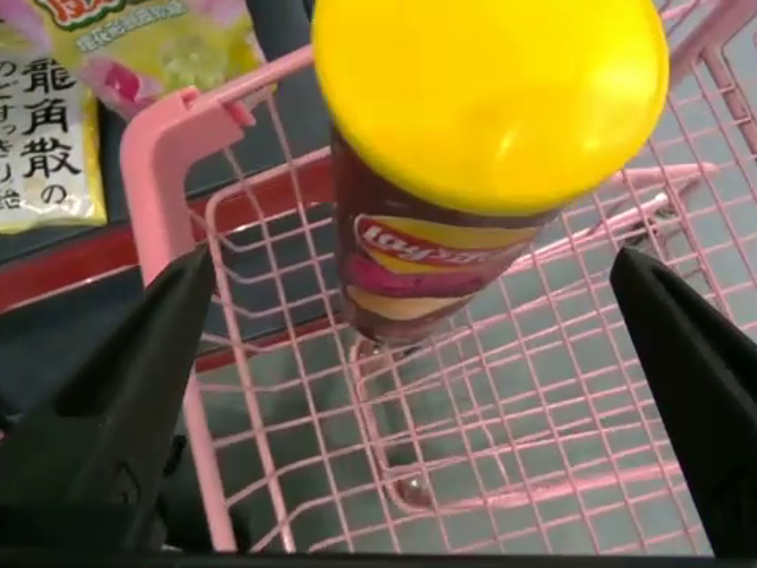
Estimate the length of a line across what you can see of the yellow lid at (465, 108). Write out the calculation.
Physical span ≈ 6.2 cm
Endpoints: (330, 108), (661, 108)
Span in pixels = 661 - 330 = 331 px
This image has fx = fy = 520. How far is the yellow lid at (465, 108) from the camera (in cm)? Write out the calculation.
Depth = focal length · physical span / span in pixels = 520 · 6.2 / 331 = 9.7 cm
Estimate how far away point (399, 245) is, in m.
0.134
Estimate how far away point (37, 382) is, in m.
0.833
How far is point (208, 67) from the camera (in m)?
0.371
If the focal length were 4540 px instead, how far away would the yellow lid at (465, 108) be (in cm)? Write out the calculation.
Depth = focal length · physical span / span in pixels = 4540 · 6.2 / 331 = 85.0 cm
